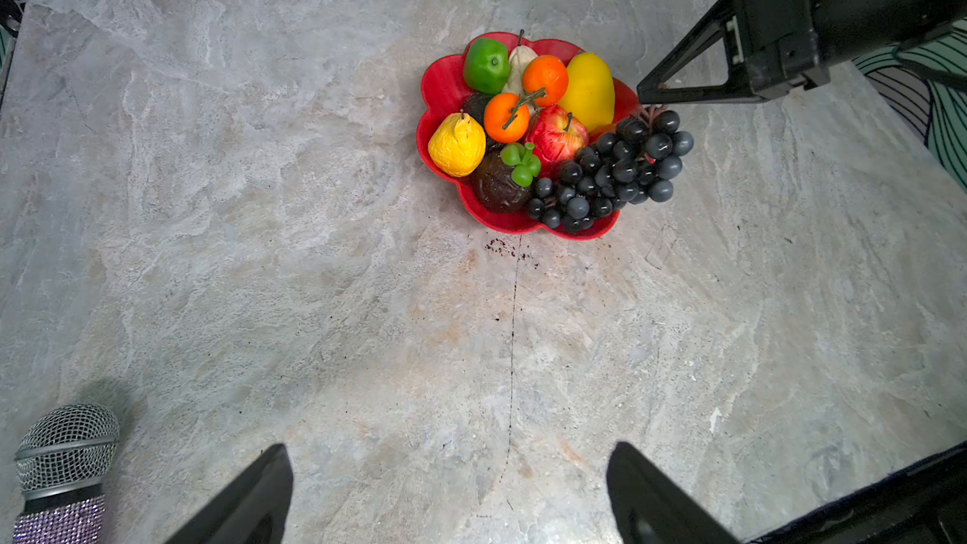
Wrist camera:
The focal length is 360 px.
Q: what is distance of the microphone located at <65, 444> to the camera
A: about 232 millimetres
Q: Does reaching the microphone located at <65, 444> mean moving the hand left or right?
A: left
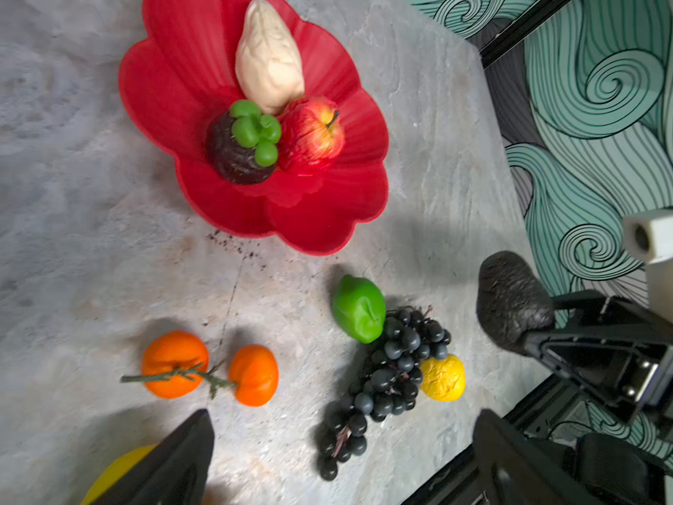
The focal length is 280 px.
Q: what is distance of the dark avocado to the camera
A: about 214 millimetres
Q: Does reaching the dark avocado mean moving the hand left or right?
A: right
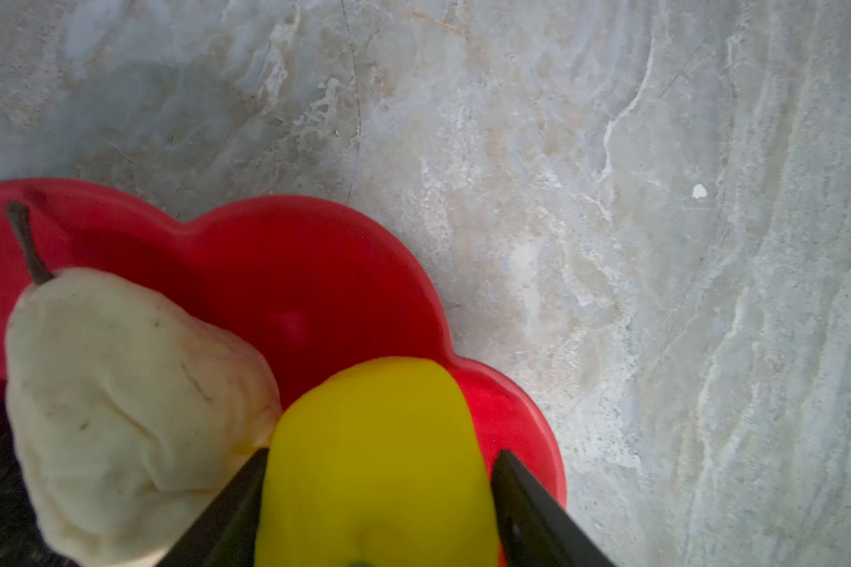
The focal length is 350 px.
Q: what is distance of the red scalloped fruit bowl located at <269, 268> to the camera
A: about 111 millimetres
Q: Does reaching the red scalloped fruit bowl located at <269, 268> mean moving the hand left or right?
A: left
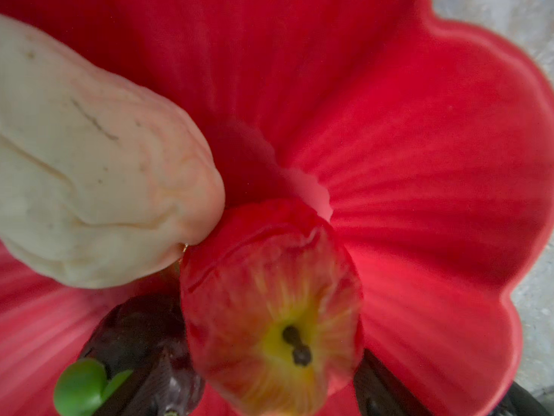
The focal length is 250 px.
Q: what is distance of the cream pear to the camera
A: about 60 millimetres
Q: Does reaching the cream pear mean moving the hand left or right?
A: left
